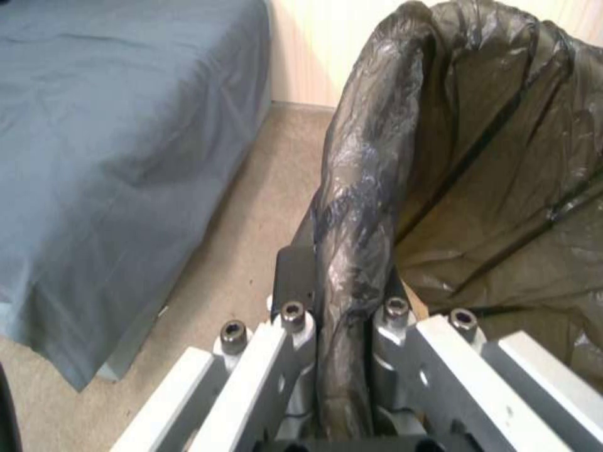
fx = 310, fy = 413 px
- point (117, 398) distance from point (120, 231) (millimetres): 257
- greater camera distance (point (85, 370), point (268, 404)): point (85, 370)
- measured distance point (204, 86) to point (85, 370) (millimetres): 380
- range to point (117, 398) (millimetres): 522
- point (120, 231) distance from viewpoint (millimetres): 398
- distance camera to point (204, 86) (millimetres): 555
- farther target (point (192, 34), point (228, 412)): point (192, 34)
